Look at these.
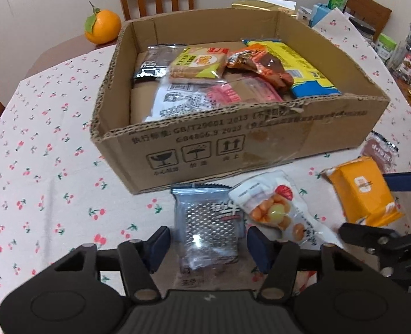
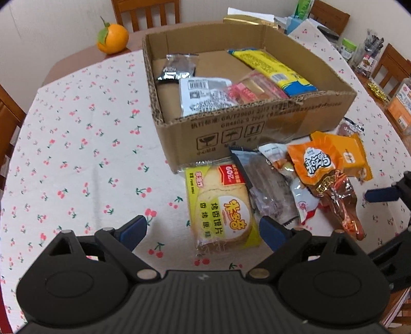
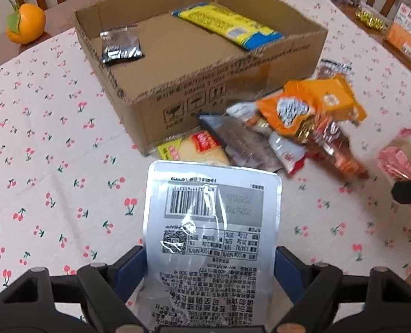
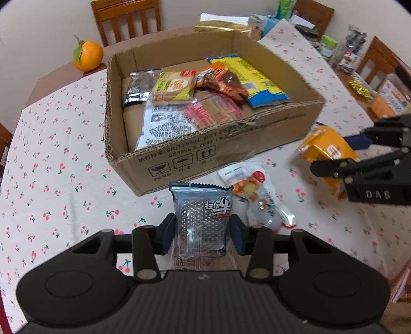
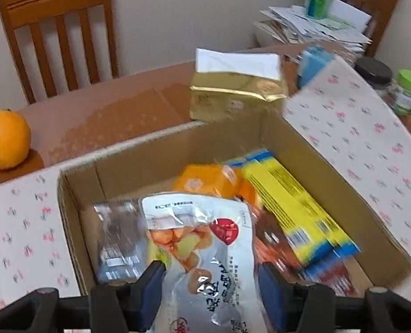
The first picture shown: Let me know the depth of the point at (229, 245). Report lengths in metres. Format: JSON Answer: {"estimate_m": 0.135}
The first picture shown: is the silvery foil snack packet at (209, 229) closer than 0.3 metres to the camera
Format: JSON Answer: {"estimate": true}
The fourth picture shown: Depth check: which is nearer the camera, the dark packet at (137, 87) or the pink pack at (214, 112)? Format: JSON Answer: {"estimate": "pink pack"}
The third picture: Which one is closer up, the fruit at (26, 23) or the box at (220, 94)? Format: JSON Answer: {"estimate": "box"}
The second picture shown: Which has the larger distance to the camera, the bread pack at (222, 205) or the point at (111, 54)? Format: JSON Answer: {"estimate": "point at (111, 54)"}
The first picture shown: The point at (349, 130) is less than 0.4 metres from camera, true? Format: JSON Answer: {"estimate": true}
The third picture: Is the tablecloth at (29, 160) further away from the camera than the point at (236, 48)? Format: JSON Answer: {"estimate": false}
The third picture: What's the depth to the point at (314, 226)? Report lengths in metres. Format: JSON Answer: {"estimate_m": 0.234}
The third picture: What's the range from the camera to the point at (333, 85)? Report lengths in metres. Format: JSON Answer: {"estimate_m": 0.297}
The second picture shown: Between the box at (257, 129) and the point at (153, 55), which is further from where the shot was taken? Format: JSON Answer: {"estimate": "point at (153, 55)"}
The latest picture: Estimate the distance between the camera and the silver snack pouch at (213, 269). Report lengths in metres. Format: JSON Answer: {"estimate_m": 0.148}
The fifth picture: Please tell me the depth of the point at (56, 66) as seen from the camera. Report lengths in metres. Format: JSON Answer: {"estimate_m": 1.041}
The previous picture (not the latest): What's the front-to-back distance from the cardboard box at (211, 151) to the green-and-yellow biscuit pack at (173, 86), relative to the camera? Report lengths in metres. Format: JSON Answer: {"estimate_m": 0.053}
